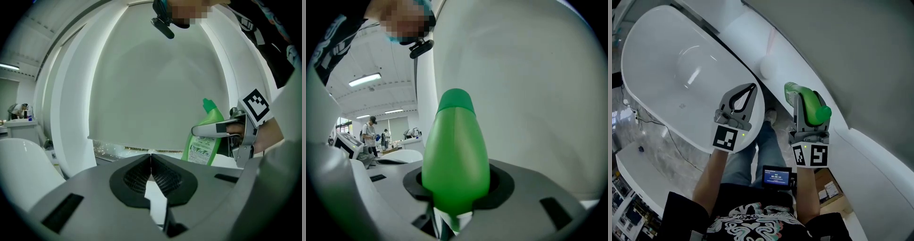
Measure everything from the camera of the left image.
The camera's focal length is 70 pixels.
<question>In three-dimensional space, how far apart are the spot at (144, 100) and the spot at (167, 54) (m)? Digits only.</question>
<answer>0.297</answer>
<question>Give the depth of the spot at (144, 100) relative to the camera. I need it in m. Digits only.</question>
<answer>0.324</answer>
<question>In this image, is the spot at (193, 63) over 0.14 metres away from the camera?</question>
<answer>yes</answer>
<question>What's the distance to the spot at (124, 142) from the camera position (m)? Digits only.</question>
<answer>0.335</answer>
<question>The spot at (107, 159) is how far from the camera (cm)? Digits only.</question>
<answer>56.4</answer>
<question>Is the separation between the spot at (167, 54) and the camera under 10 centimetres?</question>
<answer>no</answer>
